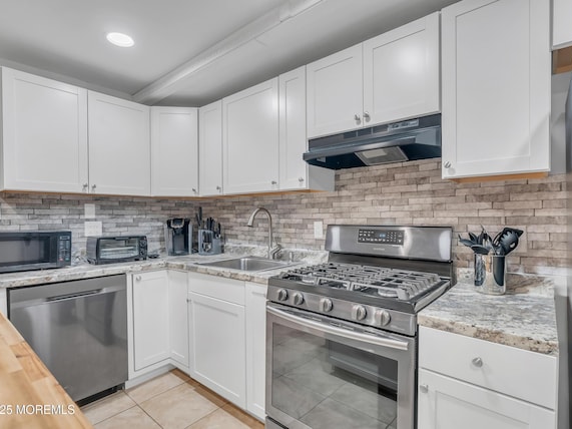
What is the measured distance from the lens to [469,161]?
1.43 metres

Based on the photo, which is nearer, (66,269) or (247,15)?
(247,15)

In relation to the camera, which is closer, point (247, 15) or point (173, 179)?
point (247, 15)

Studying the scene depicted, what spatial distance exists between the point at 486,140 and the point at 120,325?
256 cm

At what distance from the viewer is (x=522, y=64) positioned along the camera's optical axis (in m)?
1.29

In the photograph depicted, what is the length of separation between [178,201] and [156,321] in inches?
50.1

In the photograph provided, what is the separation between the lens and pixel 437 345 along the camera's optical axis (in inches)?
44.3

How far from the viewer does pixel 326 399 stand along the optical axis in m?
1.48

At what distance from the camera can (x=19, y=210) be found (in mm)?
2376

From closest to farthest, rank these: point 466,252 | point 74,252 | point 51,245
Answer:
point 466,252 → point 51,245 → point 74,252

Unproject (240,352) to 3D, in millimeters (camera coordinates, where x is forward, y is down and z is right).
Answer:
(1960, 859, -279)

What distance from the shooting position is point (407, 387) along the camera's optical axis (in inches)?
46.9

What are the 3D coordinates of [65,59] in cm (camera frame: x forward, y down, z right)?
(236, -114, -162)

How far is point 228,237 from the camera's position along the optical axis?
3.09 meters

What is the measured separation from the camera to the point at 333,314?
4.72ft

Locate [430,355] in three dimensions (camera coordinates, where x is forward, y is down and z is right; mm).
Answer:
(1143, 523, 537)

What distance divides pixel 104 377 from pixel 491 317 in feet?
7.95

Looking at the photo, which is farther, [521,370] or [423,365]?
[423,365]

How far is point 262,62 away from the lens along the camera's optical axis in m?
2.26

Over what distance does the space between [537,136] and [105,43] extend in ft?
8.36

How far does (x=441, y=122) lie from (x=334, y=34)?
906mm

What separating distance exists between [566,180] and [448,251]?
1.99ft

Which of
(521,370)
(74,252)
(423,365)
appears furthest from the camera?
(74,252)
